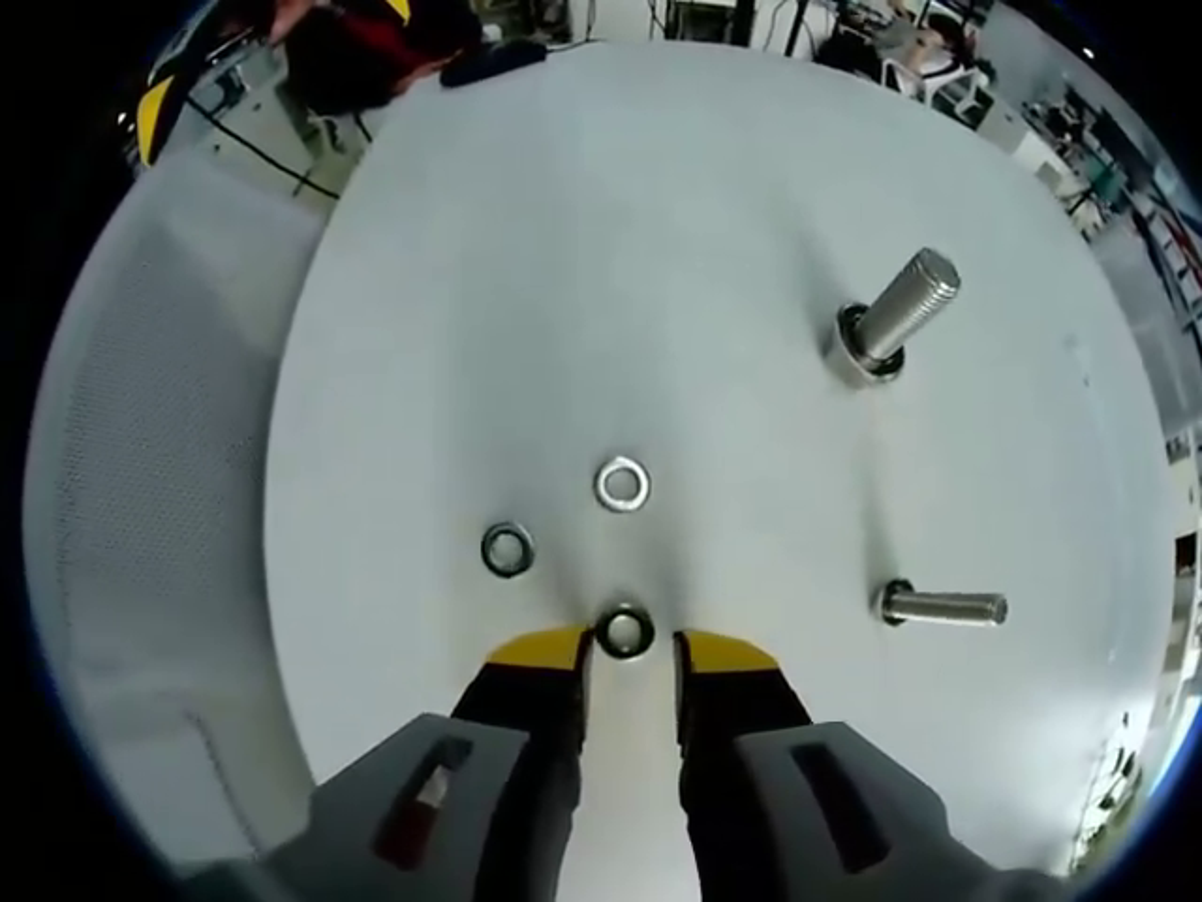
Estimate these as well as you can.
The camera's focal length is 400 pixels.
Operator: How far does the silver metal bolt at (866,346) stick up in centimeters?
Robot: About 6.6 cm
